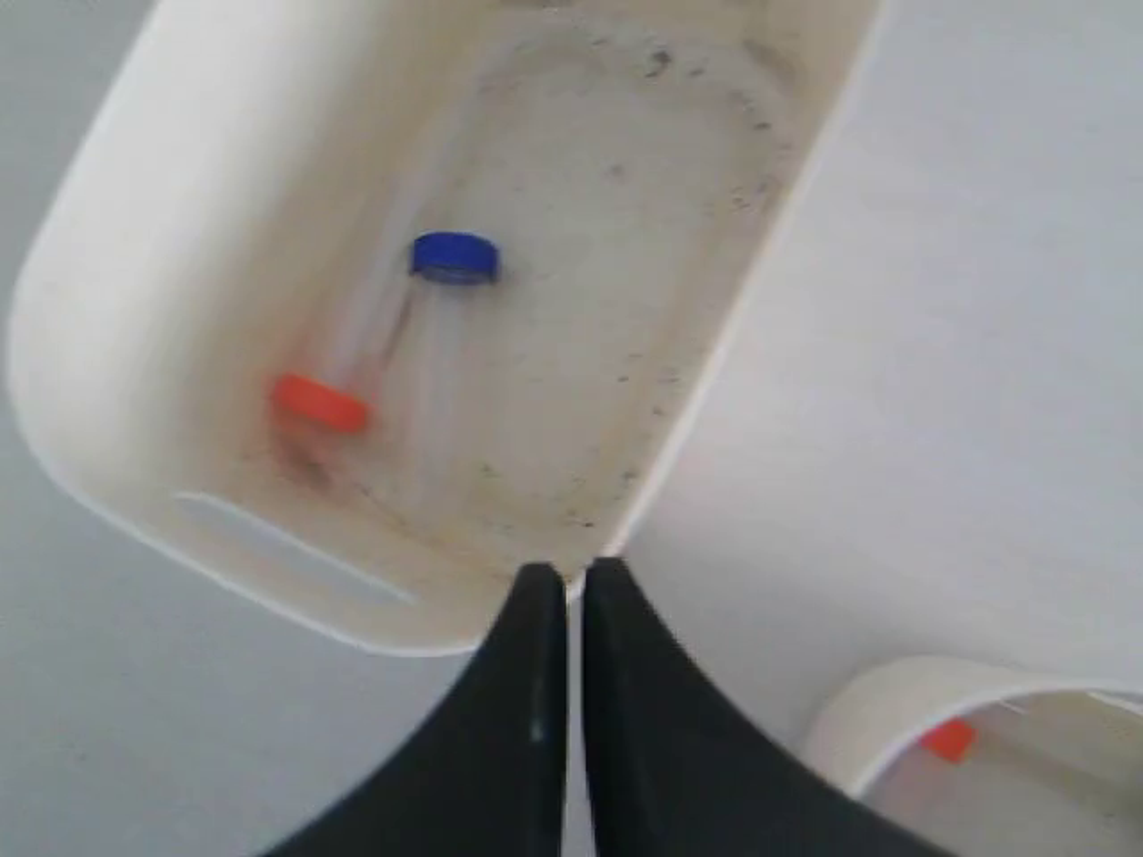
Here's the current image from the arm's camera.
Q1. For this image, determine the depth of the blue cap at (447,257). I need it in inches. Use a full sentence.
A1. From the viewpoint of this photo, the blue cap at (447,257) is 13.2 inches away.

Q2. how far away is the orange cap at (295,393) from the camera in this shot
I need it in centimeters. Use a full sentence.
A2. From the lens, the orange cap at (295,393) is about 34.0 centimeters away.

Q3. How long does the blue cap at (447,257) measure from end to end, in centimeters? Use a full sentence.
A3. The maximum extent of the blue cap at (447,257) is roughly 3.4 centimeters.

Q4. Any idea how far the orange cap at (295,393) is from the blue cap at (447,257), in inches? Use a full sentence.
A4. The estimated distance from the blue cap at (447,257) to the orange cap at (295,393) is 3.1 inches.

